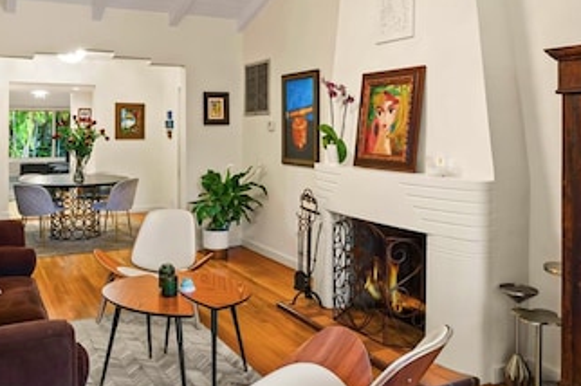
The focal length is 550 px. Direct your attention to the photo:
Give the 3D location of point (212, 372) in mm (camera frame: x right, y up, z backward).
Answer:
(-458, -1012, -3124)

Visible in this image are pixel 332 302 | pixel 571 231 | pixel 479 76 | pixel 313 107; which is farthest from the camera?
pixel 313 107

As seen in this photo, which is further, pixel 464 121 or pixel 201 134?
pixel 201 134

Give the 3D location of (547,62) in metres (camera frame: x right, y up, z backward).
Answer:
(1.41, 0.74, -3.20)

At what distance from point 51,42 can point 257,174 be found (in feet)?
8.72

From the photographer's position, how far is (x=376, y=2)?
3.82 meters

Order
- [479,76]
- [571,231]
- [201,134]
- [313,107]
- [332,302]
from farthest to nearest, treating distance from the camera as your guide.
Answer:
[201,134] > [313,107] > [332,302] > [479,76] > [571,231]

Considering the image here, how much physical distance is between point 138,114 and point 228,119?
3.19 m

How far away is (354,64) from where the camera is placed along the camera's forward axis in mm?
4090

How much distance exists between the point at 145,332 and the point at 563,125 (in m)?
2.85

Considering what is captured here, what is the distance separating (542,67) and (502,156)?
547 mm

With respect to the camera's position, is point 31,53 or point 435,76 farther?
point 31,53

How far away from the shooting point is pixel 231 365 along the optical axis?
3.37 m

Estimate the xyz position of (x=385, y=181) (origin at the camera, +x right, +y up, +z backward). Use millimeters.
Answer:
(601, 85, -3669)

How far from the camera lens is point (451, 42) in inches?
131

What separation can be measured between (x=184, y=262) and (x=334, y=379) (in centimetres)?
186

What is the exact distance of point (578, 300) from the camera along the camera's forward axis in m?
2.65

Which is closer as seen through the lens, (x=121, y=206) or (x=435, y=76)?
(x=435, y=76)

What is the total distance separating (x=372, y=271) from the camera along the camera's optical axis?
4.15 m

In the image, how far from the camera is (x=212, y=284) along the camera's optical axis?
3.15 metres

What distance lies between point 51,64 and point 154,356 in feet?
20.7

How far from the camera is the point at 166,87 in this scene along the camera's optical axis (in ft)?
30.1

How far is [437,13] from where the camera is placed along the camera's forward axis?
3395 mm
